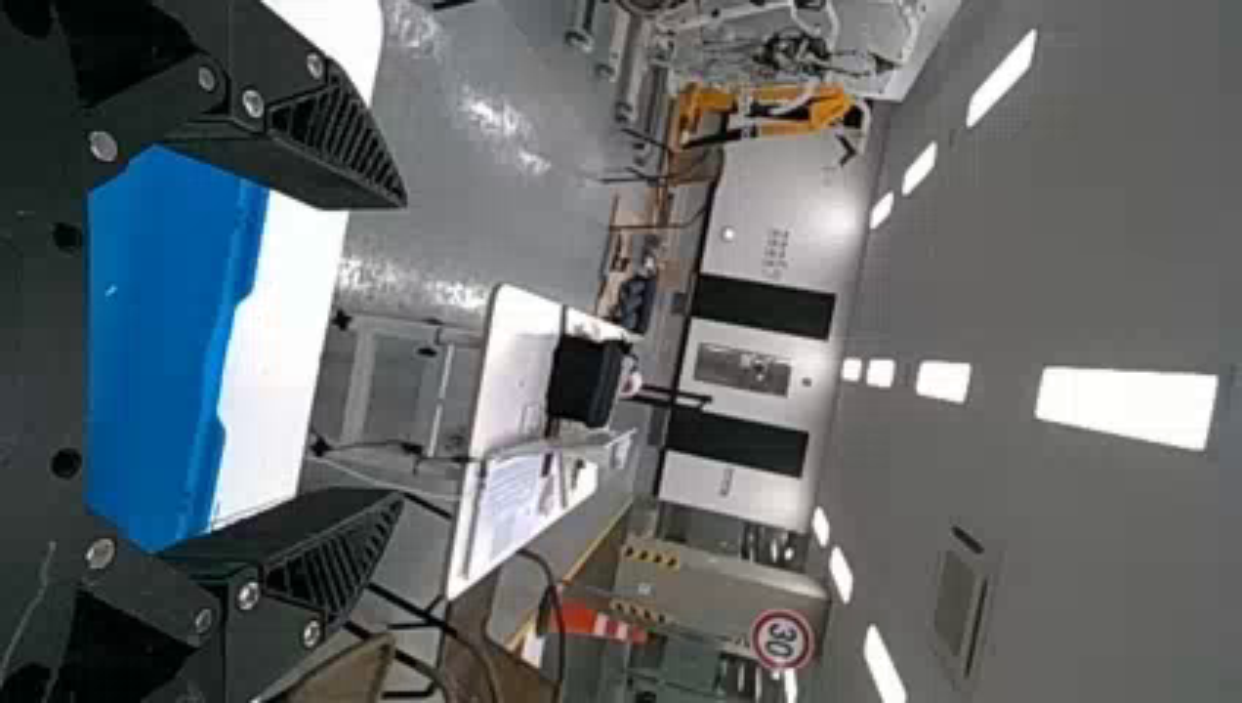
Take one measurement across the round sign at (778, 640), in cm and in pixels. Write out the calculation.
True size ≈ 47.1 cm
Endpoints: (751, 640), (812, 640)
Size in the image = 812 - 751 = 61 px
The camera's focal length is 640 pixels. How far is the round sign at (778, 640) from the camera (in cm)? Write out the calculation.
Depth = focal length * true size / size in the image = 640 * 47.1 / 61 = 494.2 cm
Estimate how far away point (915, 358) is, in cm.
574.1
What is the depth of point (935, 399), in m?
4.991
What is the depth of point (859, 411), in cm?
757.8
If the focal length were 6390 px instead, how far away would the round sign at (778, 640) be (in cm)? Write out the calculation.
Depth = focal length * true size / size in the image = 6390 * 47.1 / 61 = 4933.9 cm
